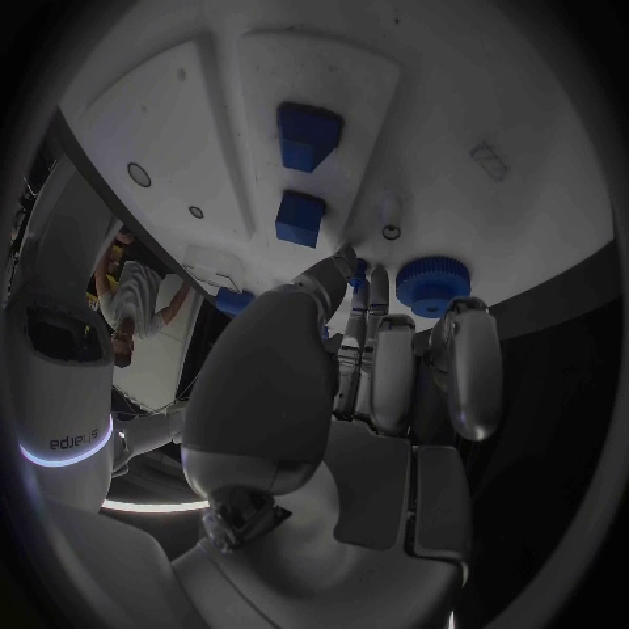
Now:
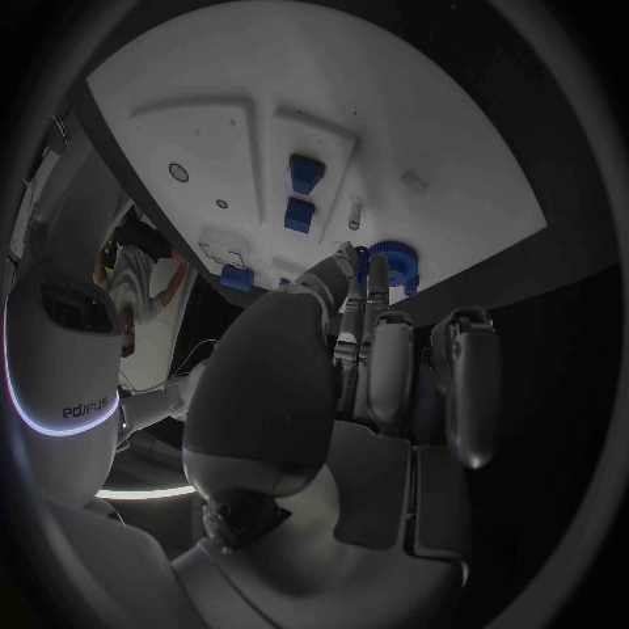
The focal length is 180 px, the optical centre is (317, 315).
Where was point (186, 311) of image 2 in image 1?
[196, 328]
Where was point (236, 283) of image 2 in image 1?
[236, 309]
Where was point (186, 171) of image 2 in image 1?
[146, 171]
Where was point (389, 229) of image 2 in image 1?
[440, 239]
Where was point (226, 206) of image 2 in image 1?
[201, 215]
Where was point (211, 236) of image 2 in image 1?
[196, 255]
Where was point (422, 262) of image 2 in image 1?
[474, 284]
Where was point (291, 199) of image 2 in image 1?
[286, 193]
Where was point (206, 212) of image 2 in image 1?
[185, 225]
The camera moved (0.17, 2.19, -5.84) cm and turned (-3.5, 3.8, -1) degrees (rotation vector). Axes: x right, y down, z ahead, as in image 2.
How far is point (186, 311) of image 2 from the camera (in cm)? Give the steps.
Match in image 1: (196, 328)
Lens distortion: too large to triangulate
Depth ≈ 160.9 cm
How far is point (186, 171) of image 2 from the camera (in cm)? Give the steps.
Match in image 1: (146, 171)
Lens distortion: too large to triangulate
Depth ≈ 11.7 cm
